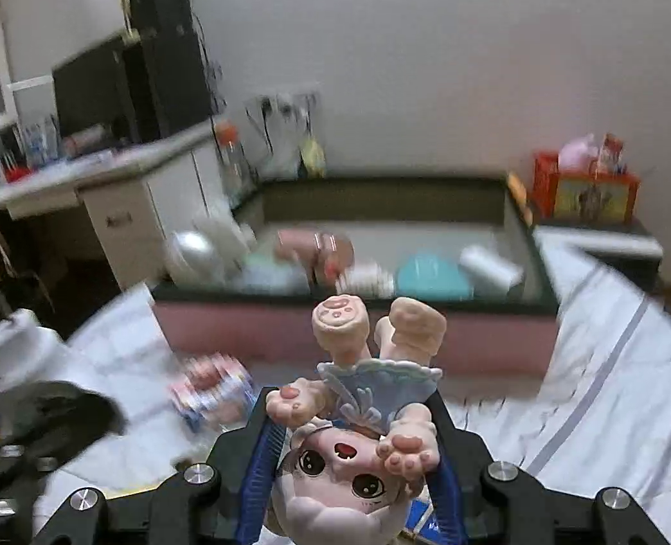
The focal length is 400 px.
* **depth to the orange crate at (590,191):** 0.998 m
* **depth to point (529,78):** 1.062 m
* **depth to point (331,155):** 1.383 m
* **depth to the pink box at (269,331):** 0.255 m
* **depth to the pixel-block toy at (217,390):** 0.222 m
* **depth to point (157,238):** 1.081 m
